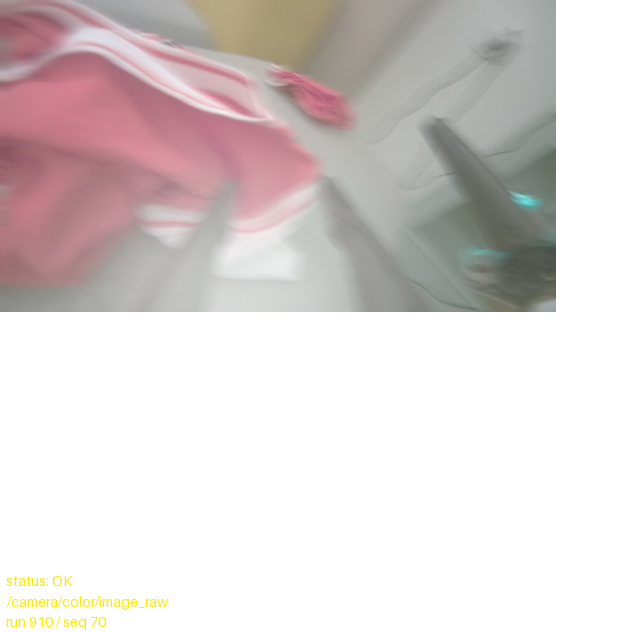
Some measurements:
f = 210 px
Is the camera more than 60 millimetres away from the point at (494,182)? Yes.
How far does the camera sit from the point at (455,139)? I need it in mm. 112 millimetres.
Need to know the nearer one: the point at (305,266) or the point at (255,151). The point at (255,151).
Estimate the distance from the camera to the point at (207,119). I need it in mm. 114 millimetres.
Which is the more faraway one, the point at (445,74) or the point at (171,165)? The point at (445,74).
